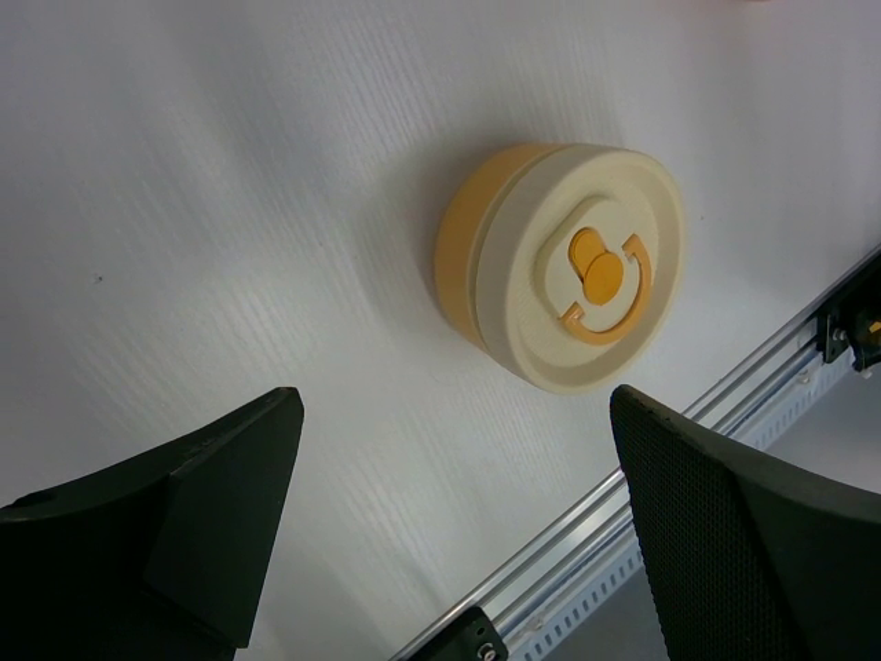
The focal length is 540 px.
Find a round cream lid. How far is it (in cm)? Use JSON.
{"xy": [580, 265], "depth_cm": 23.4}
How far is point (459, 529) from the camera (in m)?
0.349
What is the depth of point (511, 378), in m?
0.328
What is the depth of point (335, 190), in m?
0.235
